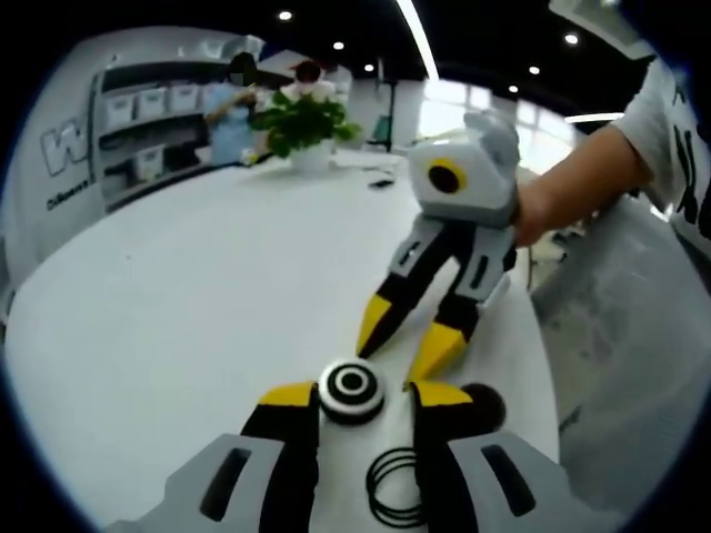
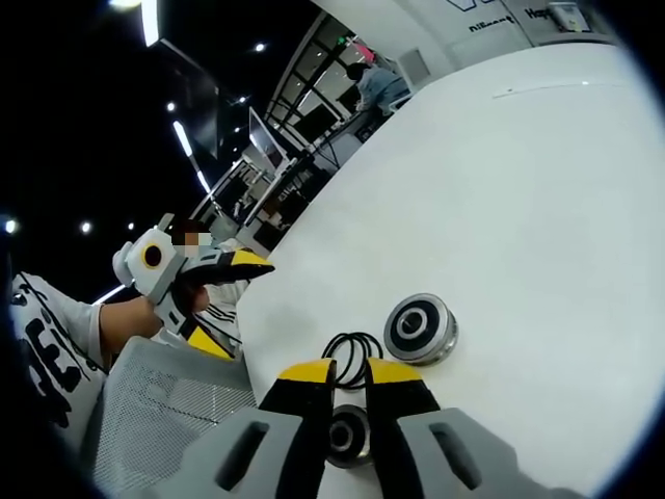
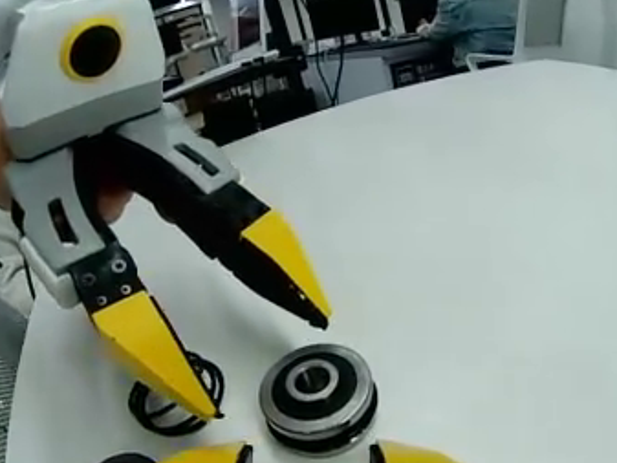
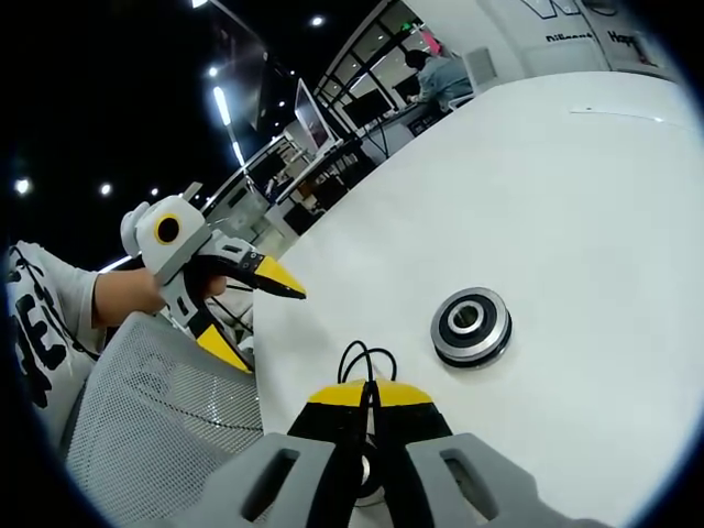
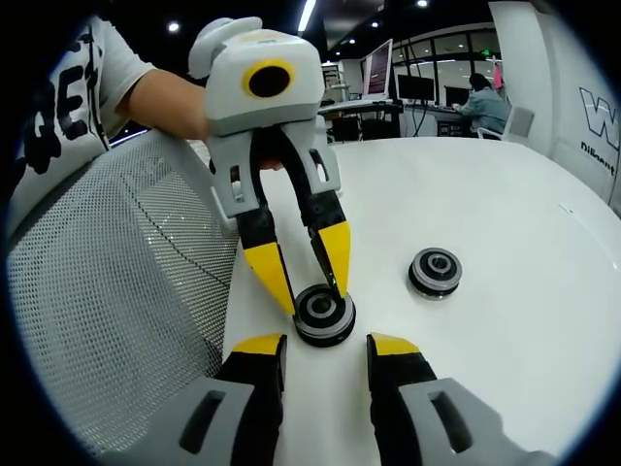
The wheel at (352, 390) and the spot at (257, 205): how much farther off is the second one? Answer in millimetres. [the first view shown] 326 millimeters.
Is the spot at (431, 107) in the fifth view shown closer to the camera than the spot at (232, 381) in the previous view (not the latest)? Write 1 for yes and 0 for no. 0
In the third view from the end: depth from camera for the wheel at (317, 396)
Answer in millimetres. 124 millimeters.
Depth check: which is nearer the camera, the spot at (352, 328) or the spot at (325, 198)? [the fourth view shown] The spot at (352, 328).
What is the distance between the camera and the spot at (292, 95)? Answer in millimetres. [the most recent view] 103 millimeters.
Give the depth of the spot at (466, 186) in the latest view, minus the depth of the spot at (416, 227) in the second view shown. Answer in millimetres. 66 millimeters.
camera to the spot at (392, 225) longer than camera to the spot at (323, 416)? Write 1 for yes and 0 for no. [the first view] 1
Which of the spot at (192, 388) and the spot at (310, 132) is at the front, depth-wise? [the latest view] The spot at (192, 388).
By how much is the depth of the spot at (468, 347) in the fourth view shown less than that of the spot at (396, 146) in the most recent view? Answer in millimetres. 372 millimeters.
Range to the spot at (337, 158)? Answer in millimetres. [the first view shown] 1161 millimeters.
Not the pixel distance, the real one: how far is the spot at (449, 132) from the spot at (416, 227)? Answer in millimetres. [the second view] 209 millimeters.
